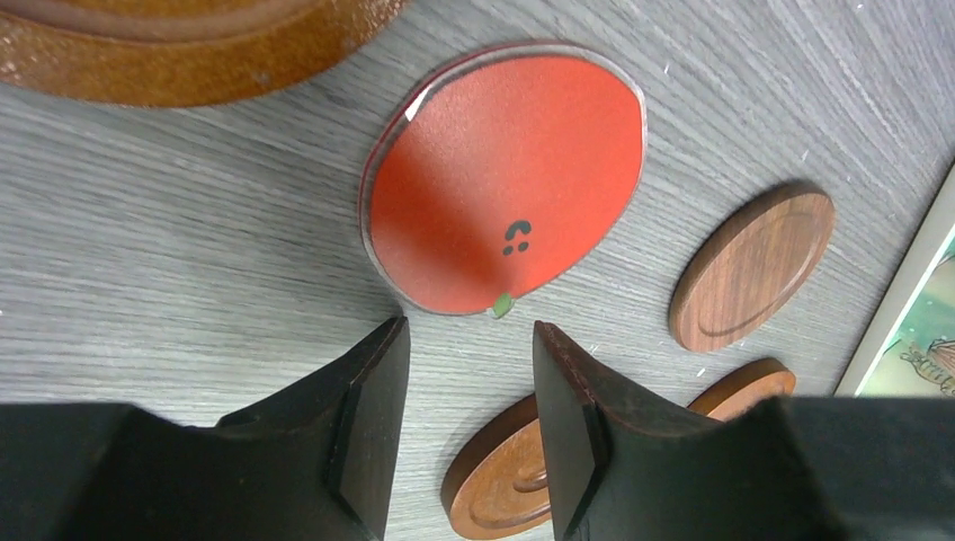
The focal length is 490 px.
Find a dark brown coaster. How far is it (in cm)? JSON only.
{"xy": [752, 268], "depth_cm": 21.5}
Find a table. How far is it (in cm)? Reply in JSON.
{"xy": [169, 259], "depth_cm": 10.8}
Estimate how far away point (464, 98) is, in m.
0.11
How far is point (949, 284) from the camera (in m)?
0.32
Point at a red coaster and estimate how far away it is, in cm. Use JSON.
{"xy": [507, 180], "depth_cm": 13.1}
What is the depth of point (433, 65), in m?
0.11
